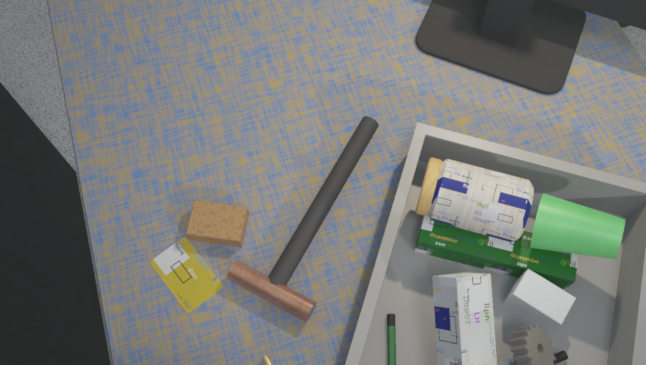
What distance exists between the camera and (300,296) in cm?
75.6

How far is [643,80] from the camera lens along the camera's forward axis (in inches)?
35.61

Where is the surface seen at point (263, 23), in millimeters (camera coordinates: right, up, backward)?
(-89, 238, -956)

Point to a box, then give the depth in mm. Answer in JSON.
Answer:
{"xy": [218, 223], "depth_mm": 797}

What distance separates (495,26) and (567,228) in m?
0.335

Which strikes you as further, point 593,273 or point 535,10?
point 535,10

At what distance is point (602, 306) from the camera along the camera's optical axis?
0.768 m

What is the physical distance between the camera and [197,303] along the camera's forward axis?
2.555 ft

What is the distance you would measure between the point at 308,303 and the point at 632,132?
1.640 ft

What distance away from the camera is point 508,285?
780 mm

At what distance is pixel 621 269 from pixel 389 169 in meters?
0.310

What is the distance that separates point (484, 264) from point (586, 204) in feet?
0.541

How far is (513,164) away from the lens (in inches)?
30.97

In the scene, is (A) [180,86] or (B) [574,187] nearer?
(B) [574,187]

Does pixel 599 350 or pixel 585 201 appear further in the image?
pixel 585 201

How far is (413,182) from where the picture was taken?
33.08 inches

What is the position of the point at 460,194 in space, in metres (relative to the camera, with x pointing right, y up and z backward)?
(0.154, -0.013, -0.714)

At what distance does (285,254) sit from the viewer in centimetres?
77.9
